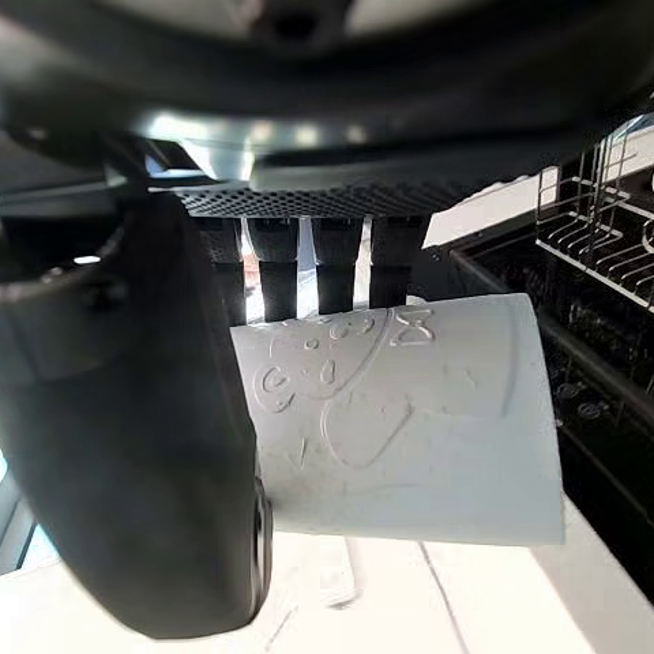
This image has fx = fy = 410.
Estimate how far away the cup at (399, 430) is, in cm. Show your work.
Actual size ~ 6.0 cm
Edges: (388, 309), (410, 538)
Apparent size = sqrt((410 - 388)**2 + (538 - 309)**2) = 230 px
Distance = focal length * actual size / apparent size = 410 * 6.0 / 230 = 10.7 cm
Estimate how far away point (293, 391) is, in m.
0.11
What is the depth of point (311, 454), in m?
0.10
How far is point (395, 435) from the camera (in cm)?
10.0
